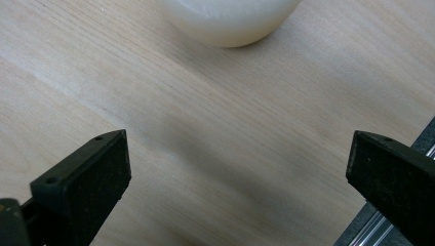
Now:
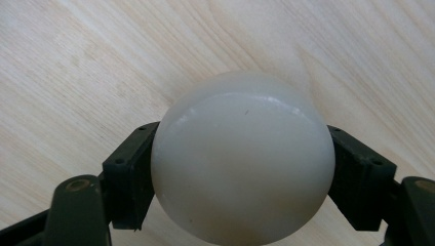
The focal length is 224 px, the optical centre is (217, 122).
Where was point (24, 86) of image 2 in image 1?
out of view
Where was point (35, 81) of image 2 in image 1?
out of view
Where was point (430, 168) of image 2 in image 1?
out of view
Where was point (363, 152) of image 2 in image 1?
on the gripper
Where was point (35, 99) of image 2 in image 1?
out of view
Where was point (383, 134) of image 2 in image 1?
out of view
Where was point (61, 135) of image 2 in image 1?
out of view
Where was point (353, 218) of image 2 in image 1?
on the gripper
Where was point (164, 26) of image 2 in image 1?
out of view
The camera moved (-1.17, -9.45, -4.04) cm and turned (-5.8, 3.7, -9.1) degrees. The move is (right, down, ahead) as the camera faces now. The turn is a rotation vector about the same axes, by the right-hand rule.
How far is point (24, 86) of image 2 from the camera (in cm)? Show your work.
Same point in image 1: out of view, so can't triangulate
Depth by eye ~ 13.0 cm
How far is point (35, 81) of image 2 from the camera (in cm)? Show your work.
Same point in image 1: out of view, so can't triangulate
Depth by eye ~ 12.9 cm
